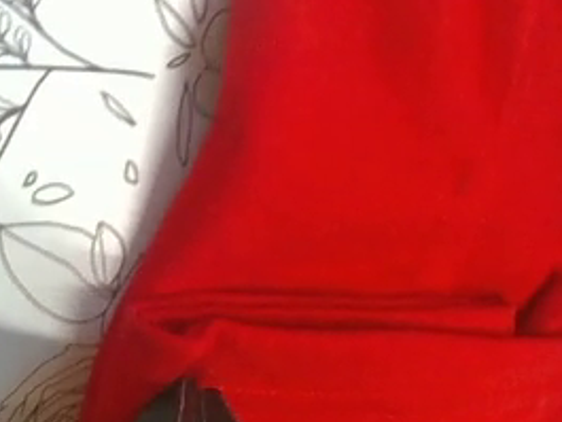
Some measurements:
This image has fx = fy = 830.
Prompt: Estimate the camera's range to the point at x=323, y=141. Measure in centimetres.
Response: 14.9 centimetres

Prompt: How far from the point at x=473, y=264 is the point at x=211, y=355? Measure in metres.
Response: 0.086 metres

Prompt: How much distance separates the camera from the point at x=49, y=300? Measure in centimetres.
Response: 12.6 centimetres

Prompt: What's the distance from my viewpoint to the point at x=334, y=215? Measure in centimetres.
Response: 15.7 centimetres

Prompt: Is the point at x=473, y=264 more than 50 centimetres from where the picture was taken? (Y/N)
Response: N

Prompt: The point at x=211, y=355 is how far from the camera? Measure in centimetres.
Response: 14.5 centimetres

